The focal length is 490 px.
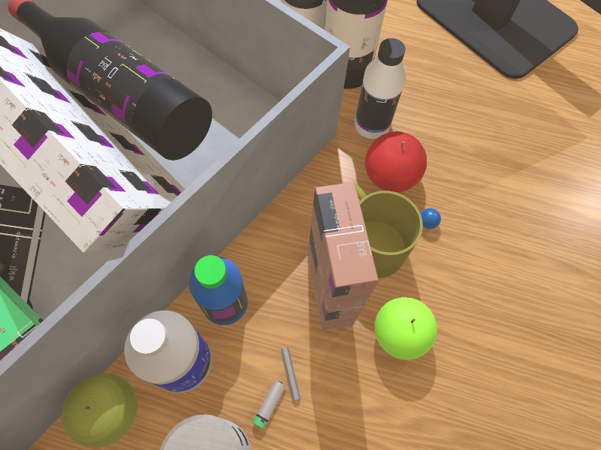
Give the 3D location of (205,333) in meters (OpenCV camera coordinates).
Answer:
(-0.112, 0.128, 0.576)

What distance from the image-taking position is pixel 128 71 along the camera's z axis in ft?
1.672

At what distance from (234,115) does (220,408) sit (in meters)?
0.391

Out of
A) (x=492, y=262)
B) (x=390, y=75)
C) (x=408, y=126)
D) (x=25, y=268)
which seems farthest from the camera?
(x=408, y=126)

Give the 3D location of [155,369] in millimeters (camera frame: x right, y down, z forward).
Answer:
(-131, 130, 442)

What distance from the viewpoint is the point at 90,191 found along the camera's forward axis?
0.420m

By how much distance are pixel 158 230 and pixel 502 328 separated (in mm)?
414

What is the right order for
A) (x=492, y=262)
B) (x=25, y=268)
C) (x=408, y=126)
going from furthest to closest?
(x=408, y=126) > (x=492, y=262) > (x=25, y=268)

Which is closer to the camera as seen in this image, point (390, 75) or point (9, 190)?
point (9, 190)

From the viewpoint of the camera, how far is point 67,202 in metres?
0.423

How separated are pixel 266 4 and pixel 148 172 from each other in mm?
236

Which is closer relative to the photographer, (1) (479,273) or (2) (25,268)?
(2) (25,268)

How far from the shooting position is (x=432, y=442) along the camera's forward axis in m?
0.535

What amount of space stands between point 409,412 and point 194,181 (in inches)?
13.53

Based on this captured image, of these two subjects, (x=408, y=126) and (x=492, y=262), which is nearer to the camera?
(x=492, y=262)

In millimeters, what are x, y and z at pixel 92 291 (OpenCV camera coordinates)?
(-179, 57, 423)

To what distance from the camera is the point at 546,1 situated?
0.795 metres

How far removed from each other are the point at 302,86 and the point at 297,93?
10mm

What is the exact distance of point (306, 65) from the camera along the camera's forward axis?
0.601 meters

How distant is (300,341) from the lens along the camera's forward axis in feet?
1.886

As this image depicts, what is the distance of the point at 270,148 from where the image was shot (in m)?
0.537

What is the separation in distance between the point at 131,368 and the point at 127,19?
0.563 meters

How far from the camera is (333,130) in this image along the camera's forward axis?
2.191 feet
